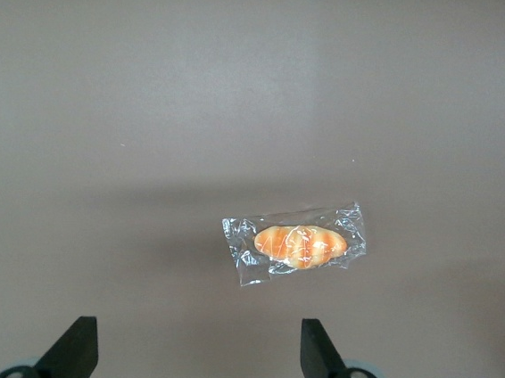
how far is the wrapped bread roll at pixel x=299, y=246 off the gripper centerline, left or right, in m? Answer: Right: 0.122 meters.
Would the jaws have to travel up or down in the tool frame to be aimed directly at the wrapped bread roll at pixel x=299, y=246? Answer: Down.
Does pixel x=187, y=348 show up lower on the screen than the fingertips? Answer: Yes.
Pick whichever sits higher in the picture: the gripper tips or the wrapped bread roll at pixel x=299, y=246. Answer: The wrapped bread roll at pixel x=299, y=246.
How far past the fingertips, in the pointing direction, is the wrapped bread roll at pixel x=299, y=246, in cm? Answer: 31.0 centimeters.
